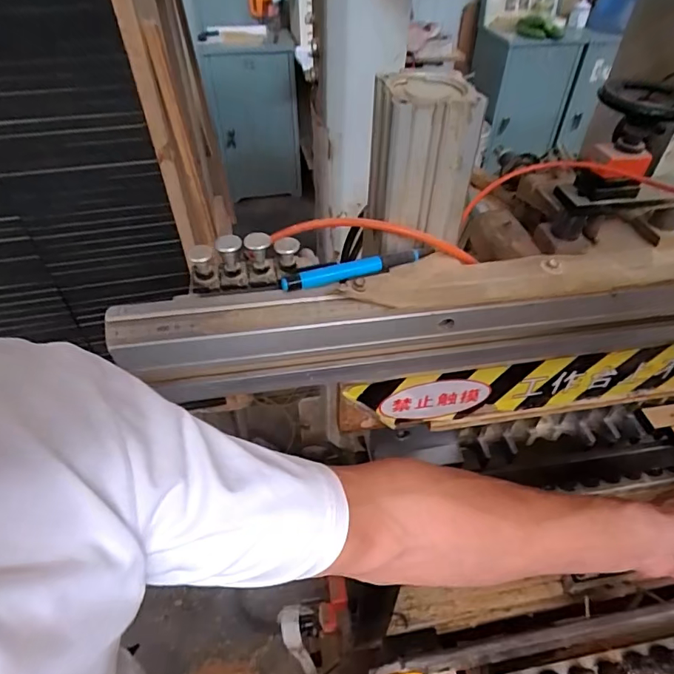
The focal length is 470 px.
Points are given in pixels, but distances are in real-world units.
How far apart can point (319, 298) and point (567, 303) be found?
0.663ft

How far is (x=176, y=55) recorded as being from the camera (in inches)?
45.35

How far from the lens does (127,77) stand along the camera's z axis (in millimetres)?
550

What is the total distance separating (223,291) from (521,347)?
25.8 centimetres

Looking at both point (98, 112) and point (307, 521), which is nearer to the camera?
point (307, 521)

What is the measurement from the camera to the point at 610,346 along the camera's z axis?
43.2 cm

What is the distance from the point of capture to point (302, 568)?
0.285 meters

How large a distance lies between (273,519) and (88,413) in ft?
0.374

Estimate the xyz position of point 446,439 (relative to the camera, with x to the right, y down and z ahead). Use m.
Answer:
(0.129, 0.119, 0.556)

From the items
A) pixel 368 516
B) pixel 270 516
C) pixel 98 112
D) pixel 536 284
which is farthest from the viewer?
pixel 98 112

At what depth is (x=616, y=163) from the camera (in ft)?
2.070

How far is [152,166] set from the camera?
2.016 ft

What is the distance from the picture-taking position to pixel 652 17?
93.8 centimetres

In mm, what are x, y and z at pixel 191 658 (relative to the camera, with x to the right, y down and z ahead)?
(-390, 860, 1303)

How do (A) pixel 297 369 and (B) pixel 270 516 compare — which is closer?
(B) pixel 270 516

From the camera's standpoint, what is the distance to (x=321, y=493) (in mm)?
294

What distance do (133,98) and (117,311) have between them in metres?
0.358

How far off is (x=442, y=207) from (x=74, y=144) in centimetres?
47.7

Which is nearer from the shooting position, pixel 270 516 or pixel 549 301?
pixel 270 516

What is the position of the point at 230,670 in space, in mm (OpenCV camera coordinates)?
(-278, 873, 1272)

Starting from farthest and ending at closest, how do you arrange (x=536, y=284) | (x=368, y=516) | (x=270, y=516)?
(x=536, y=284), (x=368, y=516), (x=270, y=516)

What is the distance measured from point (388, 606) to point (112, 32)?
88.1cm

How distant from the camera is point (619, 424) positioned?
59.1cm
